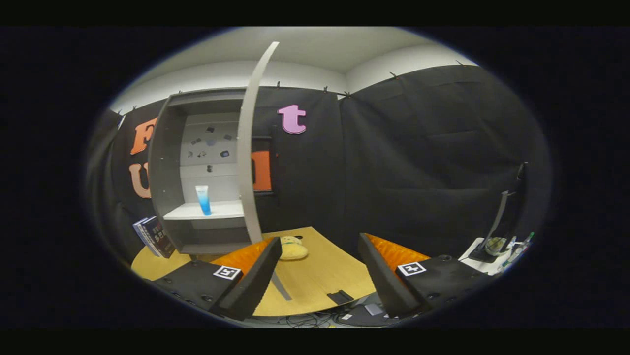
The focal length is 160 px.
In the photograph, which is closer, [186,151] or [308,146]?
[186,151]

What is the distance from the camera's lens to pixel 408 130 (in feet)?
2.868

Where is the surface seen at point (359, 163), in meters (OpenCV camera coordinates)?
(0.316, -0.185, 1.235)

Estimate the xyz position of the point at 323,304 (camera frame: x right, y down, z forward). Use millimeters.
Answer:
(14, 427, 360)

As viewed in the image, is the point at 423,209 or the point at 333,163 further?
the point at 333,163

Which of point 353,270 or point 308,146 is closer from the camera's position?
point 353,270

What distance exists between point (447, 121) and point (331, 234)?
128.3 centimetres

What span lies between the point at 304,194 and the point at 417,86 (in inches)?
48.08

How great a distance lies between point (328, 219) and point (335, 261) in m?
0.618

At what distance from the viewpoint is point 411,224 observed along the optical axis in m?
0.883

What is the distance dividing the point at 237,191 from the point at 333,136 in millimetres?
871

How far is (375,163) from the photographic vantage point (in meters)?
1.088

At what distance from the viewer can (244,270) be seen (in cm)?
8.4

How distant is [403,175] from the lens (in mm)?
931

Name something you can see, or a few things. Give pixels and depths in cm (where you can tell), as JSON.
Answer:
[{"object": "wooden table", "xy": [315, 281], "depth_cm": 50.0}, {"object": "cabinet", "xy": [170, 197]}]

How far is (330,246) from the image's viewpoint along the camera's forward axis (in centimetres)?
81.5

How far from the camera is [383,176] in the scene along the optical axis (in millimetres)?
1043

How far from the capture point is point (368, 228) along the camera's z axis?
115.4cm
